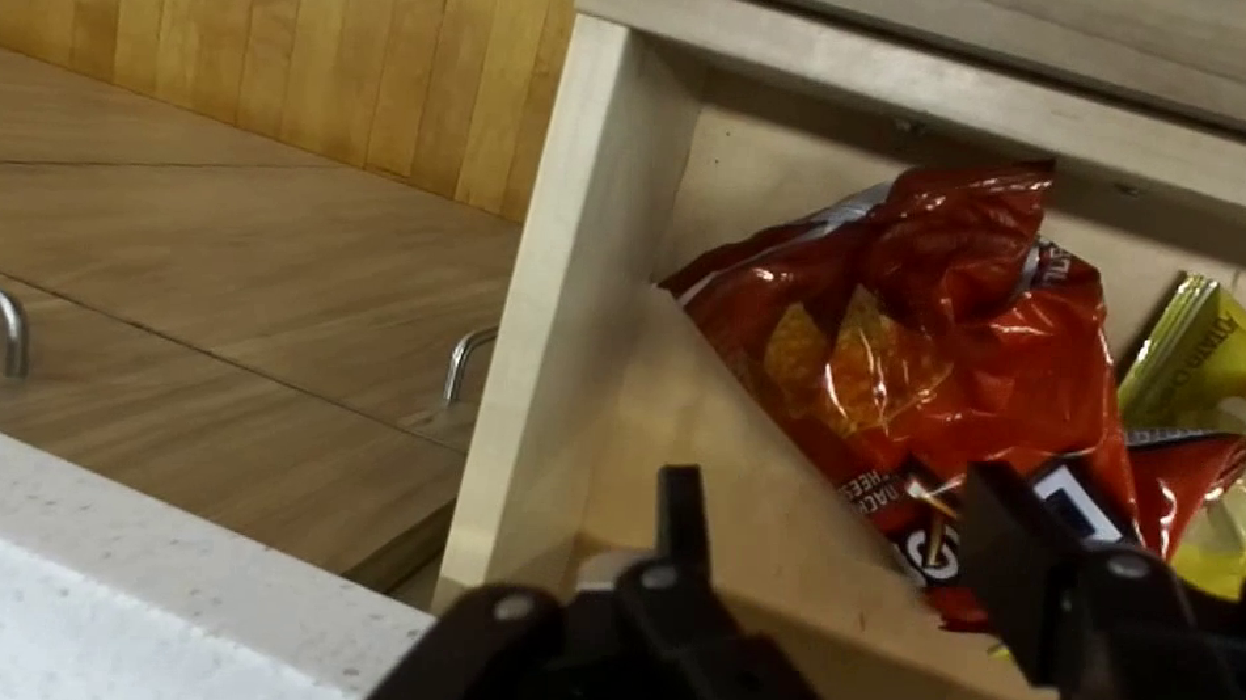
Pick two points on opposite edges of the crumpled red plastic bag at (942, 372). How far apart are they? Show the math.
Real size ~ 8.3 cm
Opposite edges: (806, 457), (1098, 277)
Apparent size = sqrt((1098 - 806)**2 + (457 - 277)**2) = 343 px
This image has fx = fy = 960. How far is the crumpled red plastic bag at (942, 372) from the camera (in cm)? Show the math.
Distance = focal length * real size / apparent size = 960 * 8.3 / 343 = 23.2 cm
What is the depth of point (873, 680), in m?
0.334
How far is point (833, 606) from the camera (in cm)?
33.9
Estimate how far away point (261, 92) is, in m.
1.034
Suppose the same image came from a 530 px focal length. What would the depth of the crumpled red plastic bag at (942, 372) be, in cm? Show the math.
Distance = focal length * real size / apparent size = 530 * 8.3 / 343 = 12.8 cm
